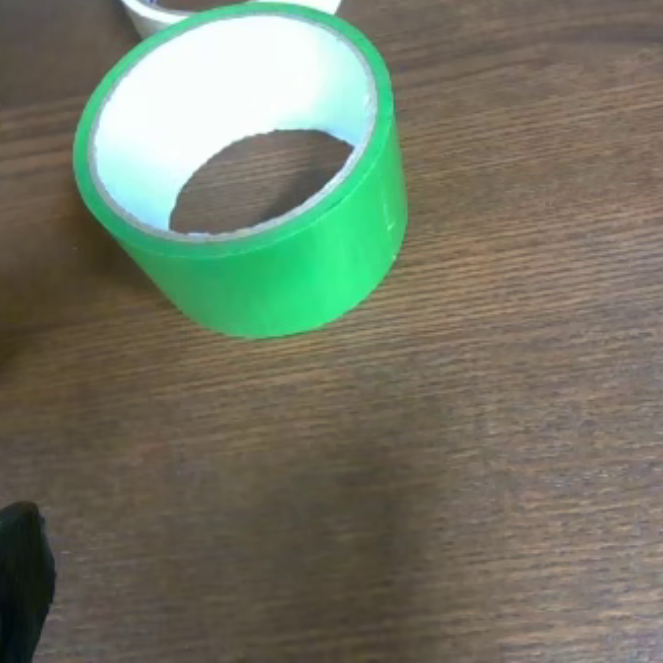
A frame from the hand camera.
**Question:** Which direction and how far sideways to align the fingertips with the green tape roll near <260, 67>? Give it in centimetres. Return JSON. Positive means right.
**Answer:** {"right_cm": -3.6}

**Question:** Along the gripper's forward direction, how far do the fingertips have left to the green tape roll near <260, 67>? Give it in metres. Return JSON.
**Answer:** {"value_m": 0.154}

